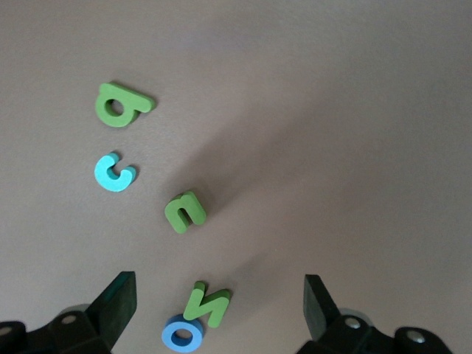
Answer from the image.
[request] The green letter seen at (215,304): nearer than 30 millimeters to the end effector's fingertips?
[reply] No.
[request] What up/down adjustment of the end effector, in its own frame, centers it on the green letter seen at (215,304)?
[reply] Down: 38 millimeters.
